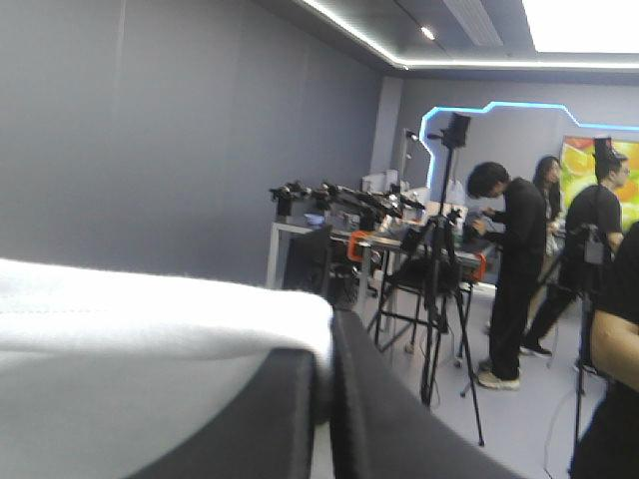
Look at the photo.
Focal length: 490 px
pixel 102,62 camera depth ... 2555mm
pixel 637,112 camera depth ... 4510mm
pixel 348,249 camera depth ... 3062mm
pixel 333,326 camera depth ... 108mm
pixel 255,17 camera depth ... 3444mm
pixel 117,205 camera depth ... 2807mm
